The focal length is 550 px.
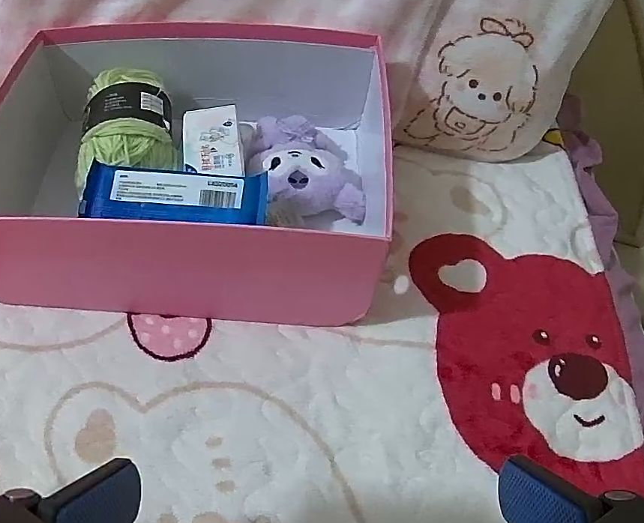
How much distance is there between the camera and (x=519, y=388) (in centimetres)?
36.1

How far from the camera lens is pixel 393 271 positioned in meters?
0.412

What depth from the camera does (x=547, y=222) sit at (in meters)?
0.460

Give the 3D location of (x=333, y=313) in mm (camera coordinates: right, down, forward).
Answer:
(7, 34, 365)

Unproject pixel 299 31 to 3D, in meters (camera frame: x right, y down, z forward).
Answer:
(-0.017, -0.180, 0.409)

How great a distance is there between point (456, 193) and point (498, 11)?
0.535 ft

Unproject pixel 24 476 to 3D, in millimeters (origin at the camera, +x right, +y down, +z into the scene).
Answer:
(-188, 130, 294)

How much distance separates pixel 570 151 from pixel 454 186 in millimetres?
160

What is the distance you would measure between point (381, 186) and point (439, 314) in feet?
0.346

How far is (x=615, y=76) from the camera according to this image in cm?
58.7

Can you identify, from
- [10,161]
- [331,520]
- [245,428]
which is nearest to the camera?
[331,520]

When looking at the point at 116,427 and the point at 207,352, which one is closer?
the point at 116,427

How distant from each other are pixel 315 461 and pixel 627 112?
591 millimetres

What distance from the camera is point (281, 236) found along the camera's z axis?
29.9 cm

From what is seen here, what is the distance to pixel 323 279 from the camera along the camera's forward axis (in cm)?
33.2

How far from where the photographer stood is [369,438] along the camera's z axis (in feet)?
1.094

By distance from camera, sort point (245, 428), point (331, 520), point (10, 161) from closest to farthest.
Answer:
point (331, 520)
point (245, 428)
point (10, 161)

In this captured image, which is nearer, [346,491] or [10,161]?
[346,491]

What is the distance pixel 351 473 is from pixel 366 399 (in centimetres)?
5.1

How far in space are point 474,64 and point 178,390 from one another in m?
0.346

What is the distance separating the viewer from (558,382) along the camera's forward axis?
1.194 ft

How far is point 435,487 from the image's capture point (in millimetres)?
316

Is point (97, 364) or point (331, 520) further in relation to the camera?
point (97, 364)
